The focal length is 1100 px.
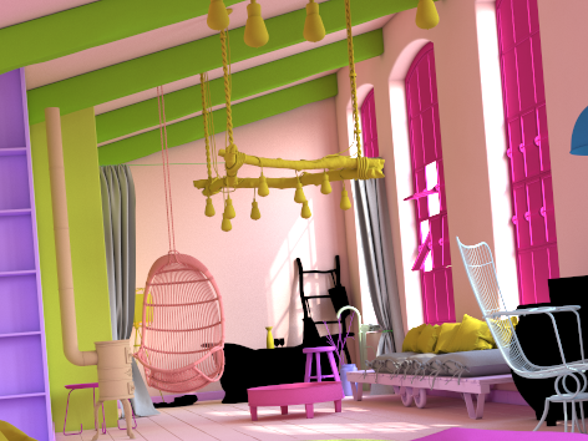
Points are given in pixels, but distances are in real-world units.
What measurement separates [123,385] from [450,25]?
4604mm

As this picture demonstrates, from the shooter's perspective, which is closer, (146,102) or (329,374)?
(146,102)

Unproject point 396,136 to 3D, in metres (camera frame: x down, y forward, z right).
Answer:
(-0.93, 12.58, 1.15)

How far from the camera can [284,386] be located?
34.5 feet

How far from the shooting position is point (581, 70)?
324 inches

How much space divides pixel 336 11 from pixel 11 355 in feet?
14.5

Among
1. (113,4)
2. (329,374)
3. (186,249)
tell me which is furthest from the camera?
(186,249)

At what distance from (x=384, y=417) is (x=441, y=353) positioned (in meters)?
1.05

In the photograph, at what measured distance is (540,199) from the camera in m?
9.46

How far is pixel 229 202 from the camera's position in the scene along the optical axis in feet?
31.4

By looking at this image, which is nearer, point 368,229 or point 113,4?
point 113,4

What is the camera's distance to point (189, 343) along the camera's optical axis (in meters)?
14.0

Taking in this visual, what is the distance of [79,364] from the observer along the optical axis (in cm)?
915

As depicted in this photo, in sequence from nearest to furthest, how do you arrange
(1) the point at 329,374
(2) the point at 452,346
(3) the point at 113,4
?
(3) the point at 113,4, (2) the point at 452,346, (1) the point at 329,374

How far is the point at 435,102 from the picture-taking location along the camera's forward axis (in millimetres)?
11790

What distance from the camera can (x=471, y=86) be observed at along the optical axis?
10264mm

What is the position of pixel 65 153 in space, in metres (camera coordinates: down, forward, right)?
(-0.64, 10.75, -2.21)

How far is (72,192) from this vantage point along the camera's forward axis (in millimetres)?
10724

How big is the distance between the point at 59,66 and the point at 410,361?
3.96 meters

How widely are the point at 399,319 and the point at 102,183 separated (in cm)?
365

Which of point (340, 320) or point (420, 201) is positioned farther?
point (340, 320)

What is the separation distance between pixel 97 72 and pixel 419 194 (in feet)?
12.2

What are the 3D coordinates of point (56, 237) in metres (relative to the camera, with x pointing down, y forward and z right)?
(0.14, 9.23, -1.98)
